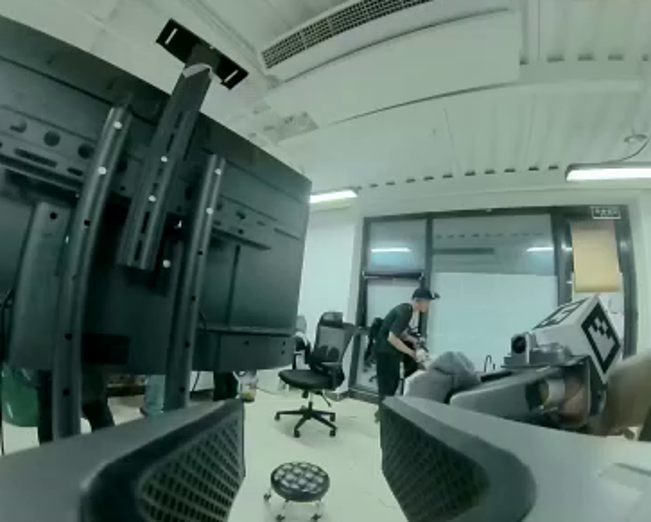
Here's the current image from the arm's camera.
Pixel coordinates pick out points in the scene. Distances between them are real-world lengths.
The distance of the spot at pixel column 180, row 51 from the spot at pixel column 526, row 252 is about 392 centimetres.
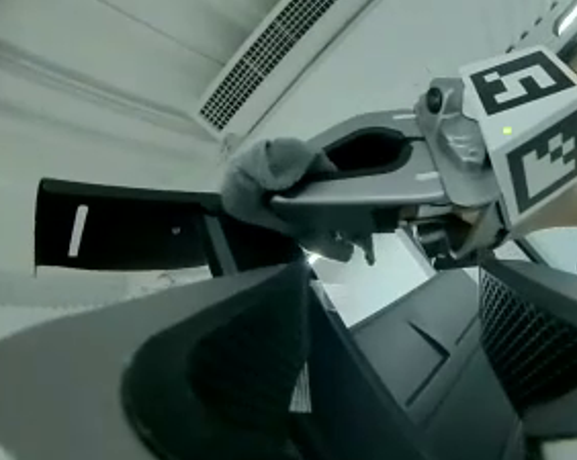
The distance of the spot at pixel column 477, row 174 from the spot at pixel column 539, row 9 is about 338 centimetres.
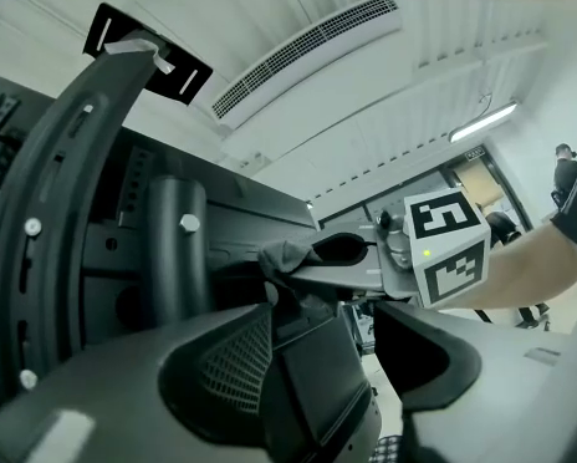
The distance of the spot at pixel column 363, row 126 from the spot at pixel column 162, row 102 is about 206 centimetres.
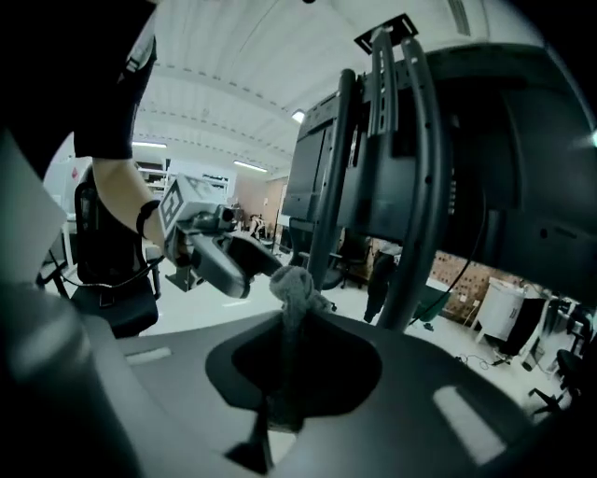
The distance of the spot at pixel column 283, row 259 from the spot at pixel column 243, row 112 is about 324 centimetres.
